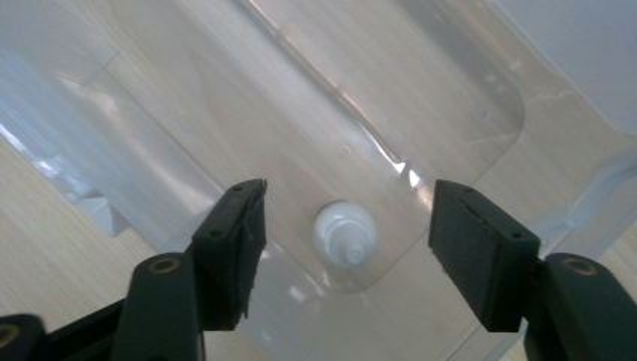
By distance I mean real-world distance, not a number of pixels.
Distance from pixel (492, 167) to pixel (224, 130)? 17.2 cm
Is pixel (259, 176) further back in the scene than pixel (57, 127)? yes
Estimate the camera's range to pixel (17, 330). 5.5 cm
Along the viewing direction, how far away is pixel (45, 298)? 20.0 cm
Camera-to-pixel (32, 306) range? 20.0 cm
